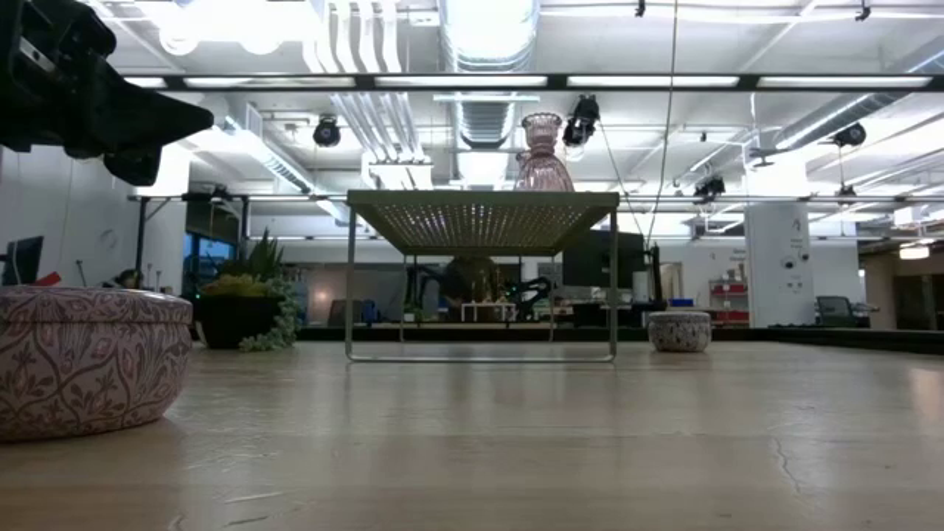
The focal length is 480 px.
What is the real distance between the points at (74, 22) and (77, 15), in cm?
0.7
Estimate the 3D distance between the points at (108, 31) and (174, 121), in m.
0.107
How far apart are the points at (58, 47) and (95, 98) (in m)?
0.055
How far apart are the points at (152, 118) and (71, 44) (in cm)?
8.4
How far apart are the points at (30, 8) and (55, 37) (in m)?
0.069
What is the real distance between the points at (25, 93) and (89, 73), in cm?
5.6
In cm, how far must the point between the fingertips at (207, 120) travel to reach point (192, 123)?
1.2
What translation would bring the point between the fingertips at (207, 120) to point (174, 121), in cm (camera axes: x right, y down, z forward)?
-1.7, 0.6, -1.5
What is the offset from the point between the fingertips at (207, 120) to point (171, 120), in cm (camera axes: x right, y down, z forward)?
-1.8, 0.5, -1.5
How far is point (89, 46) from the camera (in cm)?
37.7
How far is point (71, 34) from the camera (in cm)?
35.7
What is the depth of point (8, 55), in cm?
27.5
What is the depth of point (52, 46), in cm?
34.5
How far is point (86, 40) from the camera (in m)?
0.372
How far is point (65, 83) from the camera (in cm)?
32.9
